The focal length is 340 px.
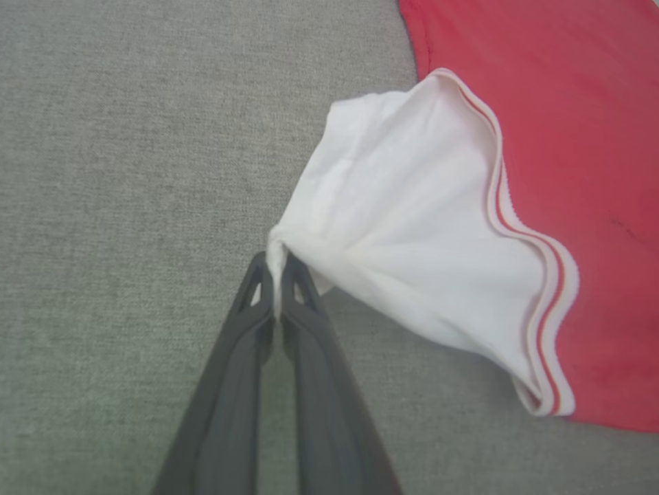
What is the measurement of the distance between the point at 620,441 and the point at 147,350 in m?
0.187

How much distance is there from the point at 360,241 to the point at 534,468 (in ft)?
0.348

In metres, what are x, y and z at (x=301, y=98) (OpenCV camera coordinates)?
(-0.014, -0.074, 0.163)

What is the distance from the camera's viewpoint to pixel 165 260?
121 mm

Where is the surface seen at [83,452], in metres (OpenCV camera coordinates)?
(-0.078, 0.066, 0.096)

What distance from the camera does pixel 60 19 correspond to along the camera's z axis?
0.510 ft

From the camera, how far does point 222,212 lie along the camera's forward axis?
132 mm

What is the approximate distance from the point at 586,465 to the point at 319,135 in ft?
0.564

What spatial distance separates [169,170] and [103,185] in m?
0.027

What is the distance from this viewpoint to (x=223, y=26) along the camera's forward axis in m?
0.176

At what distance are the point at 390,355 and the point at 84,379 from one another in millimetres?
108

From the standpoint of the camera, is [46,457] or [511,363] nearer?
[46,457]

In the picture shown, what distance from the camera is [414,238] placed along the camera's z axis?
138 millimetres

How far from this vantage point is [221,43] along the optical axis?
6.64 inches

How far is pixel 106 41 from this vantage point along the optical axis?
15.4 cm

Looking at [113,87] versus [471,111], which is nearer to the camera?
[113,87]

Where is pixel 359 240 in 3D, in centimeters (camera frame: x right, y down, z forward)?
(1.1, -0.2, 13.0)

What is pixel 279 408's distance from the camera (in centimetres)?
11.6

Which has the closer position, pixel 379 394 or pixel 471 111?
pixel 379 394

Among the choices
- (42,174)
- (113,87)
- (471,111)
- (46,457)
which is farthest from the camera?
(471,111)

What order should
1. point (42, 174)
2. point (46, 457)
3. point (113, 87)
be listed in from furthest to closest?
point (113, 87)
point (42, 174)
point (46, 457)

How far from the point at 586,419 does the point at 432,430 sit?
0.065m

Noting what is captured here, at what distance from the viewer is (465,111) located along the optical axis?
171 millimetres
